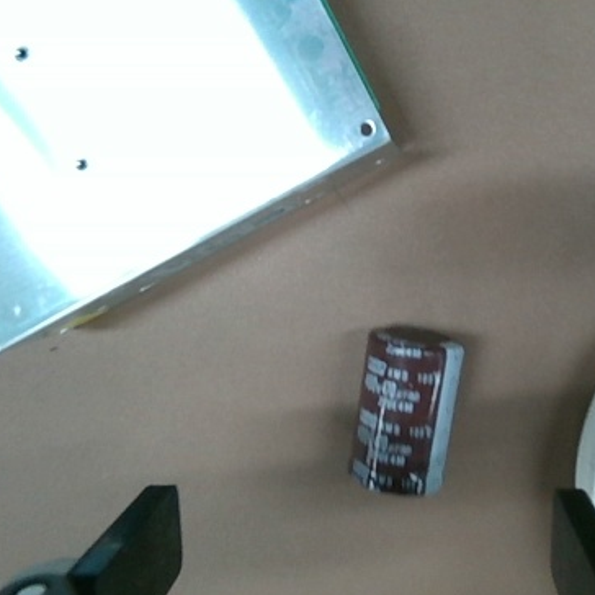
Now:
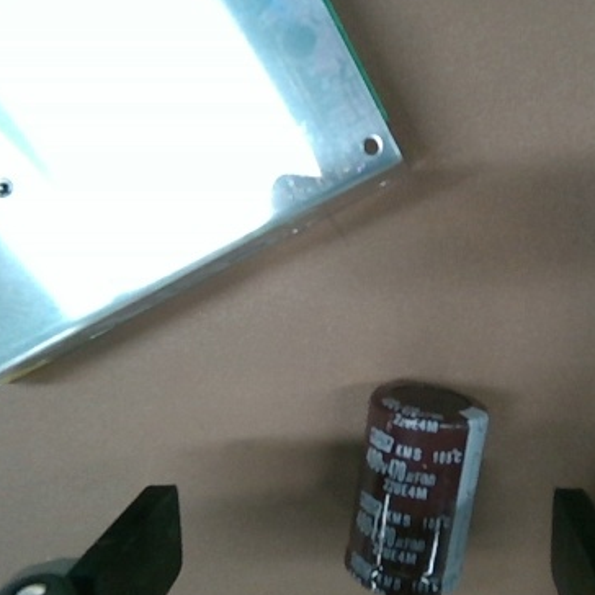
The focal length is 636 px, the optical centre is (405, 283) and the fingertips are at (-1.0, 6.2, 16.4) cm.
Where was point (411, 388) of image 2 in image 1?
[402, 328]
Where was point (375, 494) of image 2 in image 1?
[371, 409]
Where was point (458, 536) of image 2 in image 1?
[439, 445]
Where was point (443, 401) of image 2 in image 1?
[427, 336]
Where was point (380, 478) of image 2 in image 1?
[376, 397]
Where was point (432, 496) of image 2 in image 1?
[417, 409]
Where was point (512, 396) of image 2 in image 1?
[485, 338]
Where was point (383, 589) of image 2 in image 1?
[378, 486]
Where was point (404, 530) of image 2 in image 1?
[395, 438]
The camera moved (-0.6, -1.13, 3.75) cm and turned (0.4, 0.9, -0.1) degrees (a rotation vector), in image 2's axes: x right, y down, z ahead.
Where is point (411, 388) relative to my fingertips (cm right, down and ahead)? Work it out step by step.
In image 1: (402, 328)
Lens distortion: small
With the camera's turn undone = (402, 328) rotated by (-0.4, -0.9, 0.1) degrees = (392, 332)
Parallax in y = 332 − 388 = -56 px
Pixels from centre = 332 − 283 = 49 px
Depth = (focal length × move down − pixels from centre × move ahead) ÷ parallax = (636 × (-1.13) − 49 × 3.75) ÷ (-56) = (-718.68 − 183.75) ÷ (-56) = -902.43 ÷ (-56) = 16.1 cm
Right of the camera = (x − centre x) × depth ÷ focal length = (411 − 405) × 16.1 ÷ 636 = 0.2 cm
Down from the camera = (y − centre y) × depth ÷ focal length = (388 − 283) × 16.1 ÷ 636 = 2.7 cm
From the fingertips = (right, down, depth) − fingertips = (0.2, 2.7, 16.1) − (-1.0, 6.2, 16.4) = (1.2, -3.5, -0.3) cm
Between the fingers? no
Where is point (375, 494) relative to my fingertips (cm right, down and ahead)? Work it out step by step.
In image 1: (371, 409)
Lens distortion: small
With the camera's turn undone = (371, 409) rotated by (-0.4, -0.9, 0.1) degrees = (361, 414)
Parallax in y = 414 − 494 = -80 px
Pixels from centre = 414 − 283 = 131 px
Depth = (focal length × move down − pixels from centre × move ahead) ÷ parallax = (636 × (-1.13) − 131 × 3.75) ÷ (-80) = (-718.68 − 491.25) ÷ (-80) = -1209.93 ÷ (-80) = 15.1 cm
Right of the camera = (x − centre x) × depth ÷ focal length = (375 − 405) × 15.1 ÷ 636 = -0.7 cm
Down from the camera = (y − centre y) × depth ÷ focal length = (494 − 283) × 15.1 ÷ 636 = 5.0 cm
From the fingertips = (right, down, depth) − fingertips = (-0.7, 5.0, 15.1) − (-1.0, 6.2, 16.4) = (0.3, -1.2, -1.3) cm
Between the fingers? maybe
